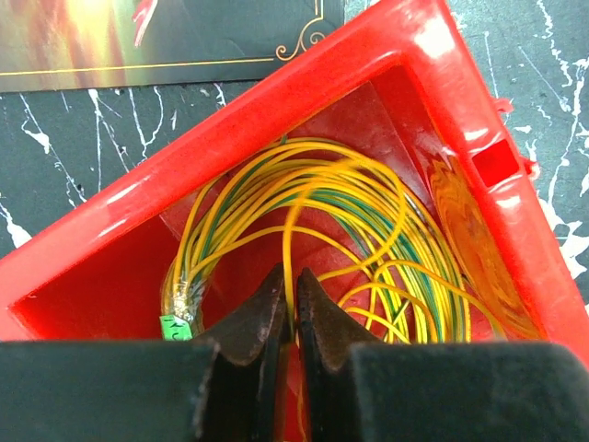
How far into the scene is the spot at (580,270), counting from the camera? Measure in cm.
Close to 15.9 centimetres.
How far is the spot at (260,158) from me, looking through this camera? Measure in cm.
Looks like 13.2 centimetres.
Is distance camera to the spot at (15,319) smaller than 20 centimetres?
Yes.
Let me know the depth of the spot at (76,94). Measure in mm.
Looks like 154 millimetres.
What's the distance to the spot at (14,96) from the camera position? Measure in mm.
It's about 157 millimetres away.
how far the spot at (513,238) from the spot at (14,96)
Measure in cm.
Around 18.1 centimetres, point to point.
